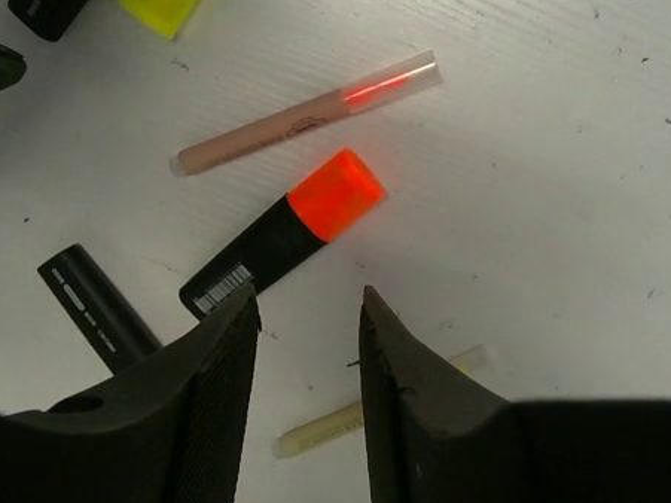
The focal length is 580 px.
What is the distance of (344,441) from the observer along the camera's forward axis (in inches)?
11.76

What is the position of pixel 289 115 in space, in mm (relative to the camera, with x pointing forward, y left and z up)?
(236, 19, 56)

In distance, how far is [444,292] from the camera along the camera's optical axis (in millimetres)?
263

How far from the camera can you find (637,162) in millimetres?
233

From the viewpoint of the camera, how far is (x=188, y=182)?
0.26 metres

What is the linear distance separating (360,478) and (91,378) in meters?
0.15

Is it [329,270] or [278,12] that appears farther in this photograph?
[329,270]

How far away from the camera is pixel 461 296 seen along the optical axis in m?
0.26

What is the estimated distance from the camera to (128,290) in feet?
0.93

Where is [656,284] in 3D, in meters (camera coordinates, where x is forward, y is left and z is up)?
(0.250, -0.138, -0.014)

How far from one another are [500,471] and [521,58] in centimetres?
21.5

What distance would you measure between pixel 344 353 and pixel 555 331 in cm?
9.7

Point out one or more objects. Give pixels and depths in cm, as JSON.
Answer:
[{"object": "beige stick", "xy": [347, 427], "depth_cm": 29.0}, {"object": "orange highlighter", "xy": [289, 232], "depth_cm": 24.6}, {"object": "thin pink stick", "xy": [302, 116], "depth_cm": 23.5}]

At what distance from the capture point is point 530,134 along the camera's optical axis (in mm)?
234

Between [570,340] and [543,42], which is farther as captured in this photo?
[570,340]

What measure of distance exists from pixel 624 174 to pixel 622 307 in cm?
6.0

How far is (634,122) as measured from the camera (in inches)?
8.96

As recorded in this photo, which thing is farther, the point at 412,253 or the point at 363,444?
the point at 363,444
